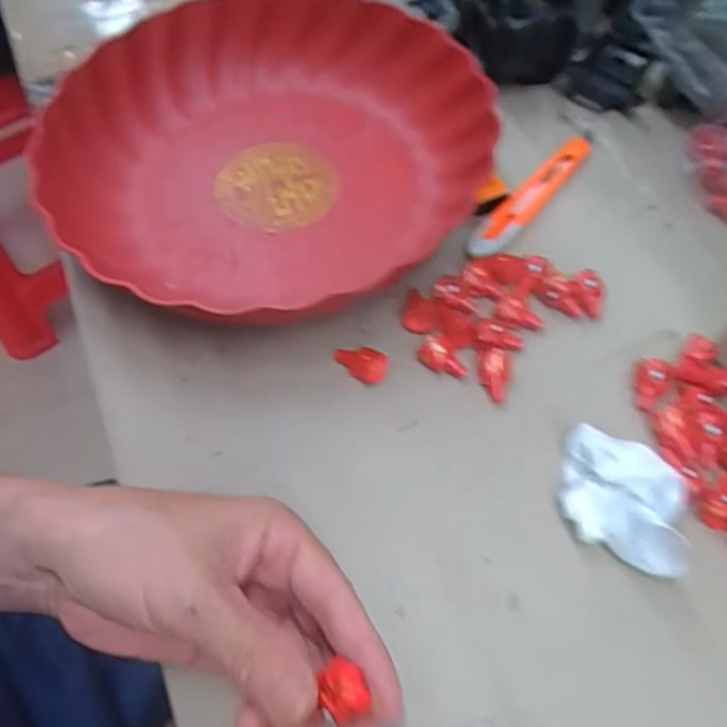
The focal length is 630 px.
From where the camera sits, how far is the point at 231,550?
215 millimetres

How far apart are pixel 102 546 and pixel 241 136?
0.942 ft

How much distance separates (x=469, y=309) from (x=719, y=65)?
0.704 feet

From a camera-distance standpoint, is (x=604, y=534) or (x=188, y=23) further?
(x=188, y=23)

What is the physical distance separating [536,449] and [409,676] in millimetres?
117

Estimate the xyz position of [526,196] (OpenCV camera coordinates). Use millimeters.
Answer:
(97, -99, 372)

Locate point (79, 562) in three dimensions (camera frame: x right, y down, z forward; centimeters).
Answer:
(-9.3, 6.5, 20.6)

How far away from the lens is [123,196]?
375 millimetres

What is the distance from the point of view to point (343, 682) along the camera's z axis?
0.652ft

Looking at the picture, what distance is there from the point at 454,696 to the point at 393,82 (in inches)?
13.82

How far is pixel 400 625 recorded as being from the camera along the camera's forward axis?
25.9 cm

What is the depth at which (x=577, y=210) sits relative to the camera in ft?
1.223

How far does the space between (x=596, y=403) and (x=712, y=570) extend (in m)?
0.089

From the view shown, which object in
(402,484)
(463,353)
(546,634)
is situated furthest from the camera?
(463,353)

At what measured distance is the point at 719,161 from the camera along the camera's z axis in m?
0.370

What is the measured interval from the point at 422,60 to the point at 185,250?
186mm

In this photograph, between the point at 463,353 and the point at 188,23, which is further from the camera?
the point at 188,23

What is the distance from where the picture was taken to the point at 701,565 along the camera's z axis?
268mm

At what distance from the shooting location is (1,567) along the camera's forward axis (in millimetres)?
224

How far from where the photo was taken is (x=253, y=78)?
416 millimetres

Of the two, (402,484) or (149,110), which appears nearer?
(402,484)

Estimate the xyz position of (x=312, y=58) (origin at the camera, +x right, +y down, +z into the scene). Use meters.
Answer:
(-0.034, -0.202, 0.416)

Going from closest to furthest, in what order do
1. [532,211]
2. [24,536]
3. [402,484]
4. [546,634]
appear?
[24,536] < [546,634] < [402,484] < [532,211]
